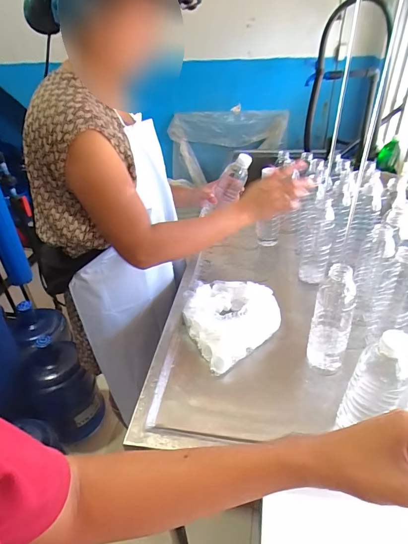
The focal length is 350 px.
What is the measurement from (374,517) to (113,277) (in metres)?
0.630

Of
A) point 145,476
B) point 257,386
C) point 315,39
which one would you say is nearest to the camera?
point 145,476

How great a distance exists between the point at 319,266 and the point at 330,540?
504mm

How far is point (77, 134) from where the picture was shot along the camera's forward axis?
0.599 metres

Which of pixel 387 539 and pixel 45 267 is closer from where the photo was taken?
pixel 387 539

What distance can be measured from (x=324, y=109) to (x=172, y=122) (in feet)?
2.334

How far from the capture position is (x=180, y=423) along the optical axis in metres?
0.541

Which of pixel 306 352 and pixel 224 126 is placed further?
pixel 224 126

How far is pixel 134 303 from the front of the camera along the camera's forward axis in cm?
82.8

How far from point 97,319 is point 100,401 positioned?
77.0 centimetres

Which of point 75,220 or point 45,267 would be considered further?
point 45,267

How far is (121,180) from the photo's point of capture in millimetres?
653

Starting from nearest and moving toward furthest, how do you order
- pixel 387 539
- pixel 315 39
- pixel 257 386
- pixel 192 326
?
pixel 387 539 < pixel 257 386 < pixel 192 326 < pixel 315 39

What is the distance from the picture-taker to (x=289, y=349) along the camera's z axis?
660 millimetres

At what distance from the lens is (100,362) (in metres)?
0.927

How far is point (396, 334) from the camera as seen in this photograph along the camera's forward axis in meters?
0.394

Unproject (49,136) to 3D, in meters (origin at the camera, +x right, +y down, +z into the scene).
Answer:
(-0.271, -0.238, 0.607)

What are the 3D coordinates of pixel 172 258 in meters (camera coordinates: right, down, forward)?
(-0.063, -0.027, 0.694)

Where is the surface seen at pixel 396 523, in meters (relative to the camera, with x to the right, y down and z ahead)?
(0.246, 0.320, 0.441)

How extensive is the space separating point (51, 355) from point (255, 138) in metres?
1.333

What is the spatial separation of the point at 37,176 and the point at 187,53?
1.083m

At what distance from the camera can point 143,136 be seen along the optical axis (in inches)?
29.69

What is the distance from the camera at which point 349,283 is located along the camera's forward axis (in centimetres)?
52.0
